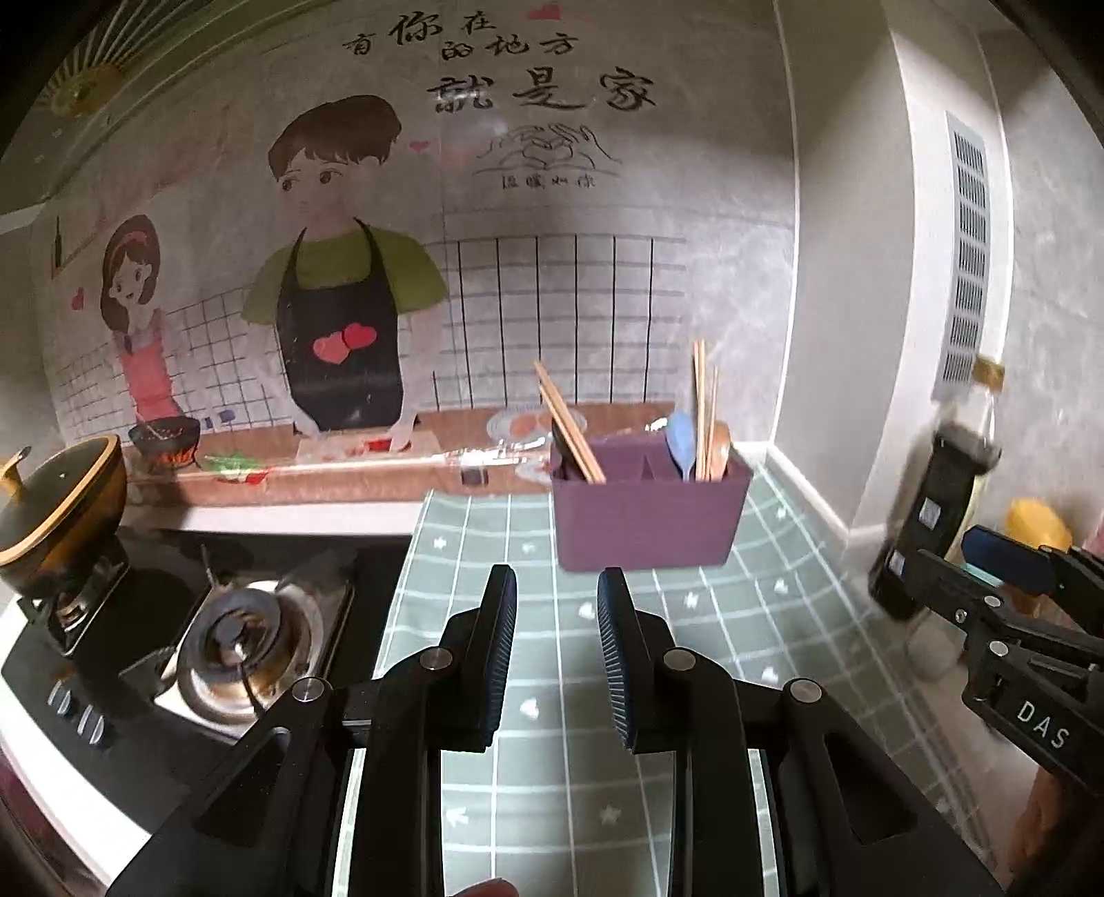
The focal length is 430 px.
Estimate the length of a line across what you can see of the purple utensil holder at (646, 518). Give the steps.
True size ≈ 13.8 cm
Edge pixels: (649, 432), (656, 567)
Apparent size = √((656 − 649)² + (567 − 432)²) = 135 px
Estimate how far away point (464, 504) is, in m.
0.51
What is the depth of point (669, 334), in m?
0.45
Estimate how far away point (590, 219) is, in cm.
38.6
